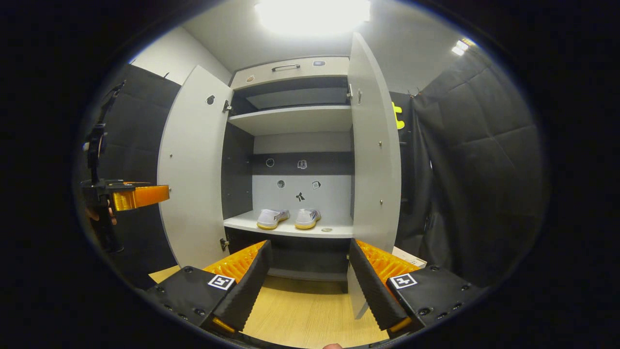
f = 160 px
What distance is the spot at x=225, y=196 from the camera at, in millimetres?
524 mm
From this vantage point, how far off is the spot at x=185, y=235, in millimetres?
299 mm
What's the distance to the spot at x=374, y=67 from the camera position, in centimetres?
18.8 cm
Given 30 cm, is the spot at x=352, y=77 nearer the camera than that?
No
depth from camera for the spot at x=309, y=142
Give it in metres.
0.725 m
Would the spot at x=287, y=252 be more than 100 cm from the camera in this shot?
No
